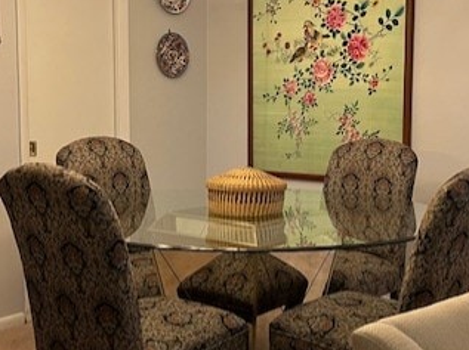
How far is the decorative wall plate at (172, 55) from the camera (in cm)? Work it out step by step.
Edge pixels: (172, 31), (172, 80)
Physical span ~ 28.3 cm
Span in pixels = 80 - 31 = 49 px
Focal length ~ 720 px
Depth = focal length * physical span / span in pixels = 720 * 28.3 / 49 = 415.8 cm
